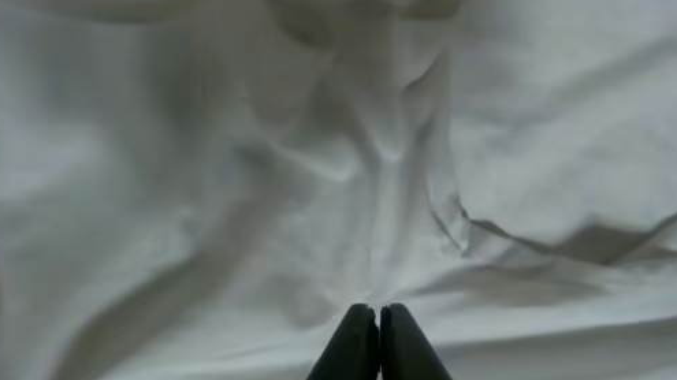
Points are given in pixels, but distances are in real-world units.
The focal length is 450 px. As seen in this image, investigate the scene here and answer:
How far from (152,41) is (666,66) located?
192mm

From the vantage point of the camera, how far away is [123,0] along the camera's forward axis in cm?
12.4

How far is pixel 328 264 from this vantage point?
159 millimetres

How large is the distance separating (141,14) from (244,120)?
40 mm

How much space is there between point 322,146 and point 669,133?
0.499 feet

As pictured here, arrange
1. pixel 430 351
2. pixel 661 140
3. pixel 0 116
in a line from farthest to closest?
pixel 661 140
pixel 0 116
pixel 430 351

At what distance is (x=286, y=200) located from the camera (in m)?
0.149

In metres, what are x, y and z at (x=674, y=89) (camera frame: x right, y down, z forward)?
(0.142, -0.042, 0.172)

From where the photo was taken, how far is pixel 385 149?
0.152m

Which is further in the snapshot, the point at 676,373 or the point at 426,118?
the point at 676,373

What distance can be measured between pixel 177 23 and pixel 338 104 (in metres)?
0.052

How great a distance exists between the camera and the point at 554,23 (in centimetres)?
15.2

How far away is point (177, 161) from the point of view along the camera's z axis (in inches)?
5.21

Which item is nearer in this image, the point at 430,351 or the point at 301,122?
the point at 430,351

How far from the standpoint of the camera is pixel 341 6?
0.136 metres

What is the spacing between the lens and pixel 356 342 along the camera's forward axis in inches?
3.00

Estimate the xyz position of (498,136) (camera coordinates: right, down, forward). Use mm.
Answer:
(60, -20, 161)

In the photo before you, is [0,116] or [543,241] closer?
[0,116]

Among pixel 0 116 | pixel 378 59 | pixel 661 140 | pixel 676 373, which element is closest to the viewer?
pixel 0 116

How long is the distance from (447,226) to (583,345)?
0.323ft

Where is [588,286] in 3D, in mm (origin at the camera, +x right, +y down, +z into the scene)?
(111, 43, 189)

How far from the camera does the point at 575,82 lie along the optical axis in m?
0.161
